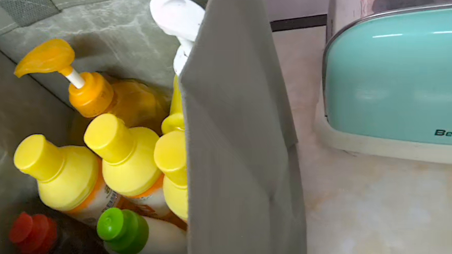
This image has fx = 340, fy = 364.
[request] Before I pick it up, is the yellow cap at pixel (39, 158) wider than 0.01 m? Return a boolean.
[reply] True
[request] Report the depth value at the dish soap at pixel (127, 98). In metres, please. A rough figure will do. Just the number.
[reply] 0.33
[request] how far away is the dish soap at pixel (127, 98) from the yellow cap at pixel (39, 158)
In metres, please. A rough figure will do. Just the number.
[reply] 0.09
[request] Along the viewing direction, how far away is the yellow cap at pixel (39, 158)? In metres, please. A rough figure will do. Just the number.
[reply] 0.26
